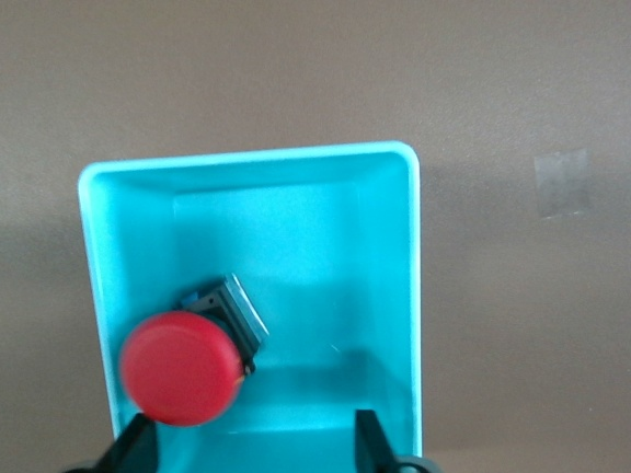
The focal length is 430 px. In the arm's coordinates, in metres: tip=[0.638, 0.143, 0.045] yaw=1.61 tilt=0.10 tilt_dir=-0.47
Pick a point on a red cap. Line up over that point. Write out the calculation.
Red cap: at (182, 364)
Where the gripper would land: (268, 371)
Gap right in the image ≈ -0.020 m
Gap up in the image ≈ 0.037 m
Image right, in the arm's axes = (cos(yaw), sin(yaw)) = (cos(1.61), sin(1.61)) = (-0.039, 0.999)
Image up, in the arm's axes = (-sin(yaw), cos(yaw)) = (-0.999, -0.039)
Move = gap right × image right + gap up × image up = -0.020 × (-0.039, 0.999) + 0.037 × (-0.999, -0.039) = (-0.036, -0.021) m
New position = tip + move = (0.638, 0.143) + (-0.036, -0.021) = (0.602, 0.122) m
Distance to move = √((-0.036)² + (-0.021)²) = 0.042 m
Lined up before moving (within 0.02 m)? 0.042 ≥ 0.02, so no
